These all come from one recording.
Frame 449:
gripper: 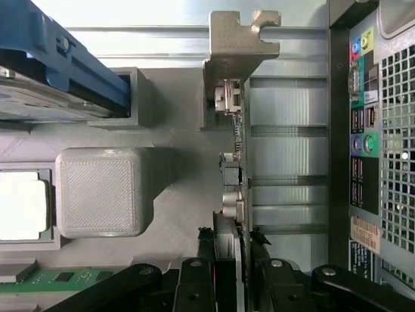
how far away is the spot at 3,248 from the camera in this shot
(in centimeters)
22.5
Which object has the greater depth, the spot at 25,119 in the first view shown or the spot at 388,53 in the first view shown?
spot at 25,119 in the first view shown
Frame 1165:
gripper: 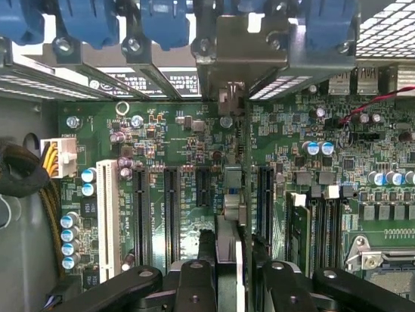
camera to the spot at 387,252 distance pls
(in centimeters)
20.1
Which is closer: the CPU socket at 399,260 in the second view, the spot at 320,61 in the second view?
spot at 320,61 in the second view
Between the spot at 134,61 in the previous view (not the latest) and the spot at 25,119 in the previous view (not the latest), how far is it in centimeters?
9.0
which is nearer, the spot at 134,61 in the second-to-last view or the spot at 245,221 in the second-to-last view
spot at 245,221 in the second-to-last view
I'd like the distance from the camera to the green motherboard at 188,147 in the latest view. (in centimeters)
19.8
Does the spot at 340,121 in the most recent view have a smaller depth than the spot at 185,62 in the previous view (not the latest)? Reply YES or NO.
YES
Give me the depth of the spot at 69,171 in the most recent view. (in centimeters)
18.9
